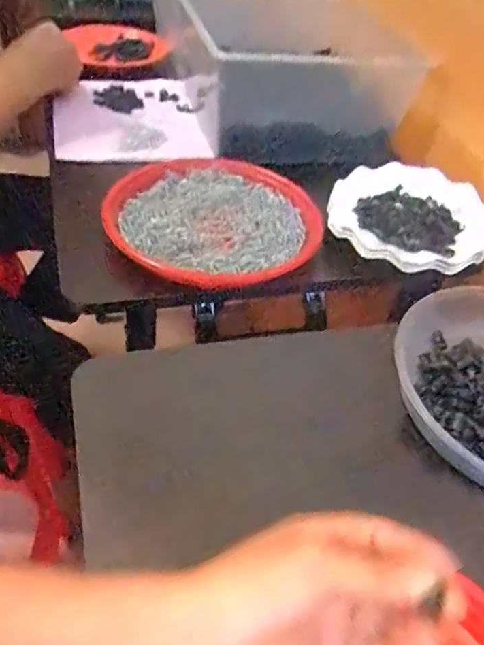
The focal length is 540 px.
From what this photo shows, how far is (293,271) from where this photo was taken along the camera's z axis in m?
0.58

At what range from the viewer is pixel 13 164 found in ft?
2.26

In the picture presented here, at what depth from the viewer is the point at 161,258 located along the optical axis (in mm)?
577

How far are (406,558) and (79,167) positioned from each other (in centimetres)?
64.9

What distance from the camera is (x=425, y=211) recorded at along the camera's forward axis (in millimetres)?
665

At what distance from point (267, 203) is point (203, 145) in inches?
7.79

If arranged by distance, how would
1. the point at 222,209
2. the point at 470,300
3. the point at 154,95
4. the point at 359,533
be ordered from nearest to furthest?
the point at 359,533, the point at 470,300, the point at 222,209, the point at 154,95

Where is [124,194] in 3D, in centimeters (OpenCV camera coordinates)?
(-13.6, -14.8, 63.5)

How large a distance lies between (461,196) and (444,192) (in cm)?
2.0

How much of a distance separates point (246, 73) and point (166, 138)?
6.47 inches

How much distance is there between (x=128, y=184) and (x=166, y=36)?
22.40 inches

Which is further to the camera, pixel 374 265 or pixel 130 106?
pixel 130 106

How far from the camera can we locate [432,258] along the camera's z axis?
23.93 inches

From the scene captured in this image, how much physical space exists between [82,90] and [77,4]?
694mm

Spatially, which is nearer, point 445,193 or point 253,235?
point 253,235

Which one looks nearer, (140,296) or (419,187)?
(140,296)

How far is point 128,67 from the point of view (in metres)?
1.01

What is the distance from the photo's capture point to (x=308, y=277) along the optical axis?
589 mm

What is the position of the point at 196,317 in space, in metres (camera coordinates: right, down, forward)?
(-0.048, -0.005, 0.565)

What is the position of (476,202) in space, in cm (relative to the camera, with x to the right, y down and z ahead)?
(28.2, -14.4, 68.1)

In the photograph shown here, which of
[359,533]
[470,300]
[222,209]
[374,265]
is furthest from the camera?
[222,209]

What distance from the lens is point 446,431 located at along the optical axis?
1.426 ft

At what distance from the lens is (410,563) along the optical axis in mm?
241
